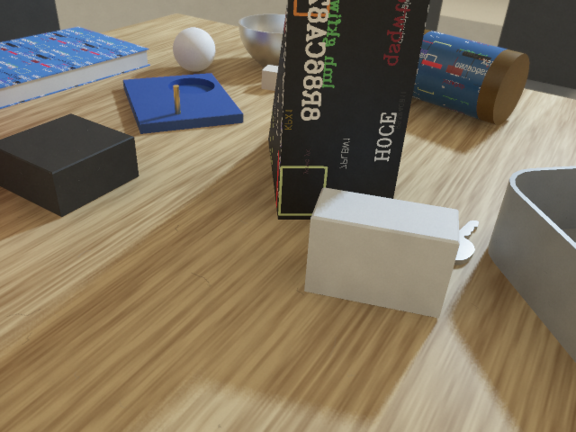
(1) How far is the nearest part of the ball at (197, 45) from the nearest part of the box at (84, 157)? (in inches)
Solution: 7.1 inches
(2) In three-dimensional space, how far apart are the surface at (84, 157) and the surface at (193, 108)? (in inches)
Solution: 5.8 inches
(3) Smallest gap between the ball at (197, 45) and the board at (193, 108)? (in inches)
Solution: 0.7 inches
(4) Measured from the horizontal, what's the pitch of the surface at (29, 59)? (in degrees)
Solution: 0°
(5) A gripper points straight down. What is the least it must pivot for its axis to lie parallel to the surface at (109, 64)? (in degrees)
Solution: 3°
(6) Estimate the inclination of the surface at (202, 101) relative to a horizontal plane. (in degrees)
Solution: 0°
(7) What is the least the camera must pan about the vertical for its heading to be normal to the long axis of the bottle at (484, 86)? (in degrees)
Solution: 43°
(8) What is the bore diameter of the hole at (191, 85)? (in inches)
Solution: 1.7 inches
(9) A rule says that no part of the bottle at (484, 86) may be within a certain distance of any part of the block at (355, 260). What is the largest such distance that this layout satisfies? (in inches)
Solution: 8.6 inches
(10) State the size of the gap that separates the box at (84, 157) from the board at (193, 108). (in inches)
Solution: 2.0 inches
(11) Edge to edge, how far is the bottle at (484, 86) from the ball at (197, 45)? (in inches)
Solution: 5.9 inches
